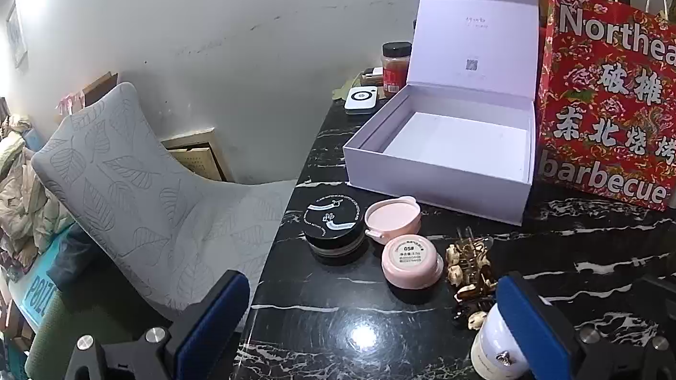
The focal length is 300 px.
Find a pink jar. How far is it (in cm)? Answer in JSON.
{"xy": [411, 260], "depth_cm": 24.7}
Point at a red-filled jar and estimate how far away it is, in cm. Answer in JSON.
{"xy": [395, 66], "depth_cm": 53.6}
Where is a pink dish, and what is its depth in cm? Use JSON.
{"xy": [392, 217], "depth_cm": 30.7}
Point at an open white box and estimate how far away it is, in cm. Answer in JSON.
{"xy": [455, 145], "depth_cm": 42.7}
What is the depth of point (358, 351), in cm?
21.8
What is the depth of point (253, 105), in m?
0.772
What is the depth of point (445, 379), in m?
0.189
